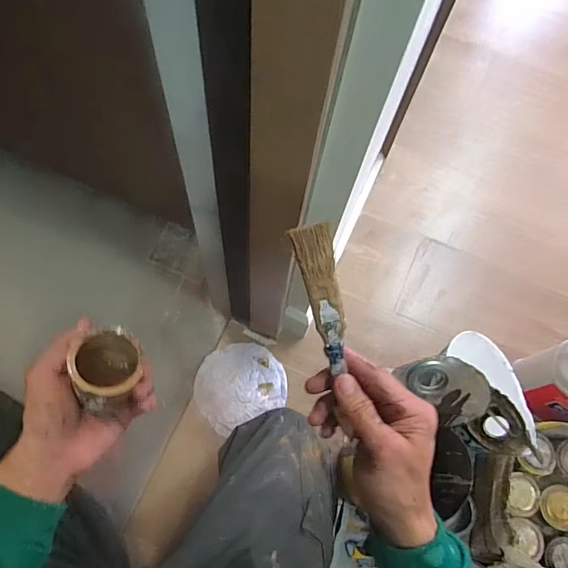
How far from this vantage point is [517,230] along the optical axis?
1.11 m

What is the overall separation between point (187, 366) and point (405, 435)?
2.191 ft

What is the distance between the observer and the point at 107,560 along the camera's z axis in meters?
0.56

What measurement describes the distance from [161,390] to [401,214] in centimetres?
67.3

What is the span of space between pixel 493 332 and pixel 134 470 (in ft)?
2.67

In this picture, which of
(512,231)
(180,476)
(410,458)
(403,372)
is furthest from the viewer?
(512,231)

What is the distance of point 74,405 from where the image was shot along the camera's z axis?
35.5 centimetres

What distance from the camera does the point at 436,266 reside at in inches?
40.28

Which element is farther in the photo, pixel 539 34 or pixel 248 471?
pixel 539 34

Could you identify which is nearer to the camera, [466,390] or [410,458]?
[410,458]

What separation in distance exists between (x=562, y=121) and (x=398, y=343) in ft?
2.70

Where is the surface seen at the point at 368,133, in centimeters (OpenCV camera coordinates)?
(7.3, -12.8, 40.4)

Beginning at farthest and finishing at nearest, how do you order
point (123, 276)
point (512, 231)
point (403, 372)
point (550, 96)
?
point (550, 96) → point (512, 231) → point (123, 276) → point (403, 372)

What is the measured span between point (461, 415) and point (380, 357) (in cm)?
28.2

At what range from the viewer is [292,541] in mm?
542

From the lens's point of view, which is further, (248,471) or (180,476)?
(180,476)

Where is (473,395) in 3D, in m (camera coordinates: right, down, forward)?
(0.271, 0.164, 0.623)

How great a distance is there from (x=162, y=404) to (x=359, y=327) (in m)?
0.45

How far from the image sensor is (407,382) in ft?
2.00

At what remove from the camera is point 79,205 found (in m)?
1.07

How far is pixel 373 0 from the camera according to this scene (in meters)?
0.30

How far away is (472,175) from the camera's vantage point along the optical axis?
1.15 m

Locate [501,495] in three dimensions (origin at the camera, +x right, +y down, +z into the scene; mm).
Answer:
(381, 377, 746)
